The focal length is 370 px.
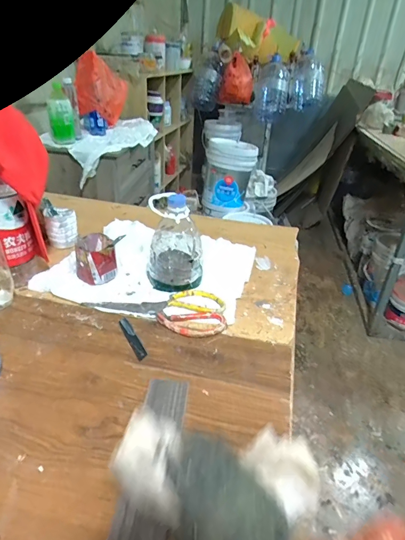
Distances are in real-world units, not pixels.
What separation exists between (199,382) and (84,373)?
6.13 inches

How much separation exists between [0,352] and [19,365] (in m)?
0.040

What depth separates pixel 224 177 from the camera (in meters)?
2.189

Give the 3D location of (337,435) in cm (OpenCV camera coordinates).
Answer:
(53.7, 66.1, 146.8)

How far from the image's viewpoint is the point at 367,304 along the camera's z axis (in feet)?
7.367

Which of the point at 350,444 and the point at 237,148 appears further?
the point at 237,148

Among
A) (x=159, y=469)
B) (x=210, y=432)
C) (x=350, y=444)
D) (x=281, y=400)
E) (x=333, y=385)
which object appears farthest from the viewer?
(x=333, y=385)

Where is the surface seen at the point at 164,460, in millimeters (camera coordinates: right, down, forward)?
(-36, 181, 347)

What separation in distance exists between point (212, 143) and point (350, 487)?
1.765m

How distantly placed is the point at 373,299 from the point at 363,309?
0.091 m

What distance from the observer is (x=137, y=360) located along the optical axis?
530 millimetres

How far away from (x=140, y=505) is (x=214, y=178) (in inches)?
81.82

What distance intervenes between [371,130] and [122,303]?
7.141 feet

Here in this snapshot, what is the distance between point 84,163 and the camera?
57.25 inches

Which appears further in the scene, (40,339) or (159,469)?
(40,339)

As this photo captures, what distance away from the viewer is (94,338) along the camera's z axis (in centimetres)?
56.6

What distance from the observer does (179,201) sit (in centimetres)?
62.7

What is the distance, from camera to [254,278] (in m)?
0.741

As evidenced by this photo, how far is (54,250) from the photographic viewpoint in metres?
0.792

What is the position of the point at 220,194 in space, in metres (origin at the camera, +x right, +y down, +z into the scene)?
(0.109, -0.461, 2.246)

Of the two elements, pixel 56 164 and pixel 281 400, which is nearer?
pixel 281 400

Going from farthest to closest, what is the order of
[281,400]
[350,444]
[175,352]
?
[350,444], [175,352], [281,400]

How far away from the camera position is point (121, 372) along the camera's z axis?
506 millimetres
